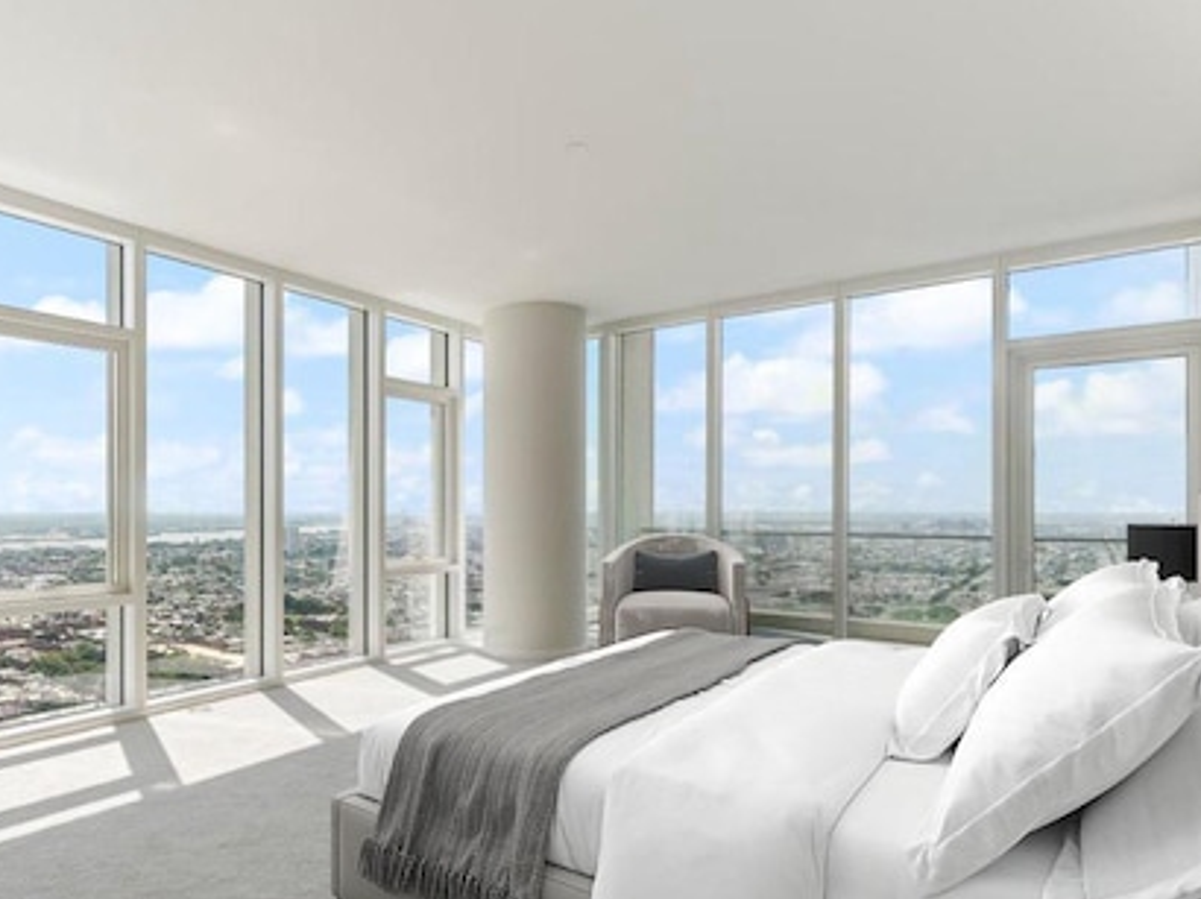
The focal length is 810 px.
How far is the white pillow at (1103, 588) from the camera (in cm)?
237.7
